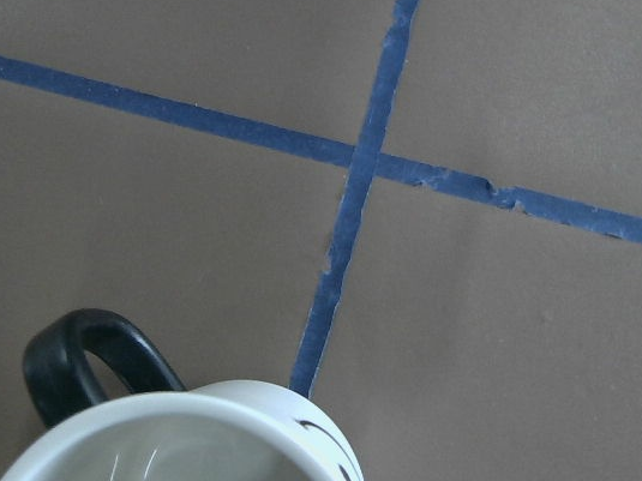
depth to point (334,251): 21 centimeters.
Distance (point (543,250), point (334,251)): 8 centimeters.
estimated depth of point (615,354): 20 centimeters.
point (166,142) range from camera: 23 centimeters.
